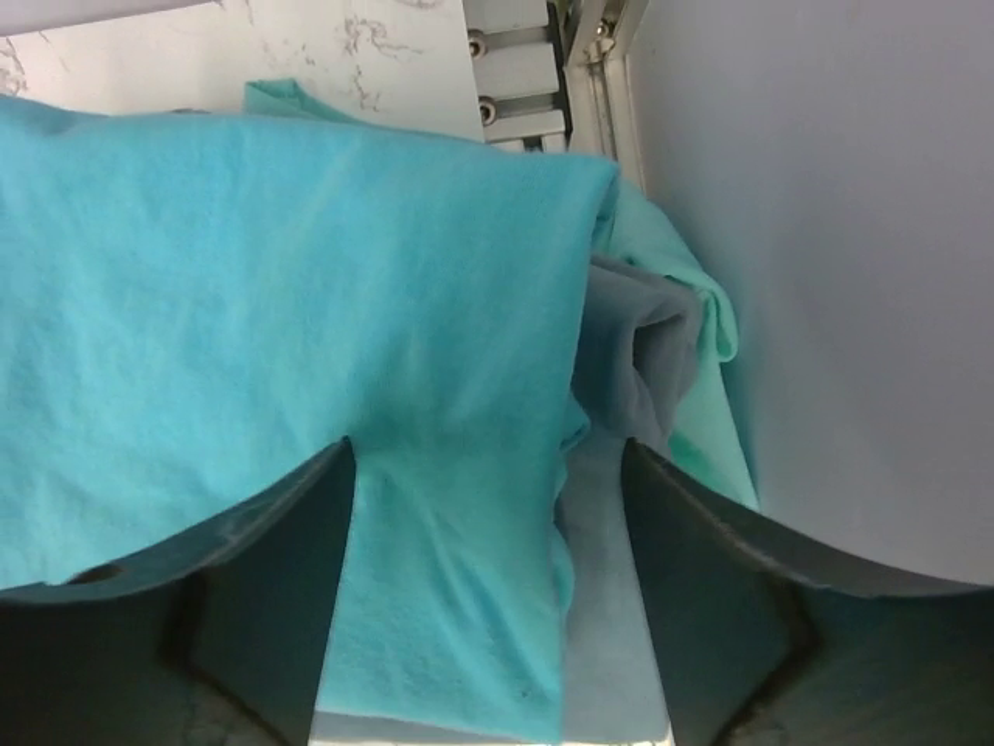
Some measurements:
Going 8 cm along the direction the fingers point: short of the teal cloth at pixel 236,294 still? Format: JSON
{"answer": false}

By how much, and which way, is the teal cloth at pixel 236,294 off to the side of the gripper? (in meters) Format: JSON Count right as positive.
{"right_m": -0.066}

